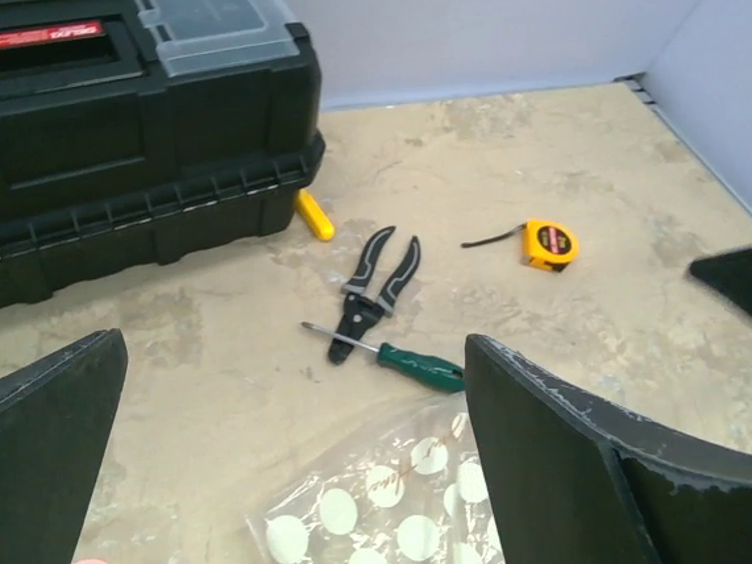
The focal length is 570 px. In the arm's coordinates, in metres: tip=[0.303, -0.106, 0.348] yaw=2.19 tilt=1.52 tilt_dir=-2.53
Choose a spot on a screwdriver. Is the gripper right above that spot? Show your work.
Screwdriver: pixel (435, 372)
Where the gripper would land: below the picture
Offset right in the picture ≈ 0.156 m
Offset up in the picture ≈ 0.159 m
Picture right, in the arm's axes = (cos(yaw), sin(yaw)) = (cos(2.19), sin(2.19)) = (-0.580, 0.814)
Picture up, in the arm's axes = (-sin(yaw), cos(yaw)) = (-0.814, -0.580)
Move = offset right · picture right + offset up · picture up = 0.156 · (-0.580, 0.814) + 0.159 · (-0.814, -0.580) = (-0.220, 0.035) m
Target = tip + move = (0.303, -0.106) + (-0.220, 0.035) = (0.083, -0.071) m
Length of the move = √((-0.220)² + 0.035²) = 0.223 m
Lined up (within 0.02 m)? 0.223 ≥ 0.02, so no
